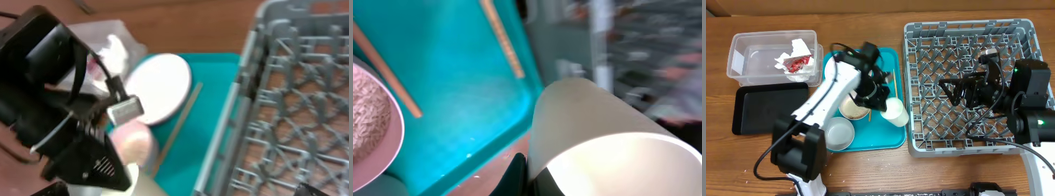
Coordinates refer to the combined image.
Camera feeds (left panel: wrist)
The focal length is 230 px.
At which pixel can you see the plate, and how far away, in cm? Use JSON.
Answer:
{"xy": [161, 88], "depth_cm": 55.1}

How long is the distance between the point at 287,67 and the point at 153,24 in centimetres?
46.3

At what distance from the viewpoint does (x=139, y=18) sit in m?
0.77

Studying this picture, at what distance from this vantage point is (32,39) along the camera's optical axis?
238 millimetres

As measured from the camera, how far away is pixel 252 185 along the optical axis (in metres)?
0.34

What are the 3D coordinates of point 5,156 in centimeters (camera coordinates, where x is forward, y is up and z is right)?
(75.8, -19.0, -54.8)

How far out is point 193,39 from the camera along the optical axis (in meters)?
0.59

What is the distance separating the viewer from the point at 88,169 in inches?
10.38

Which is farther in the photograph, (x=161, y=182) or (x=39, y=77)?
(x=161, y=182)

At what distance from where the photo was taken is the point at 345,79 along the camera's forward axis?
34.5 cm

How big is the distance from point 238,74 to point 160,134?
8.54 inches

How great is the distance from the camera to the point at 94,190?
0.48 meters

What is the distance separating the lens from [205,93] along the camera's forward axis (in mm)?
481

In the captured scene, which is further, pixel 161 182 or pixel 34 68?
pixel 161 182

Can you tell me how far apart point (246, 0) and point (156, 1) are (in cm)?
29.8

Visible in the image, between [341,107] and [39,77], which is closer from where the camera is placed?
[39,77]

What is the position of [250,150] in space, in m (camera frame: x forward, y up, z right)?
(0.375, -0.087, 0.124)

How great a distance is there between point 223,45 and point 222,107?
0.16 m
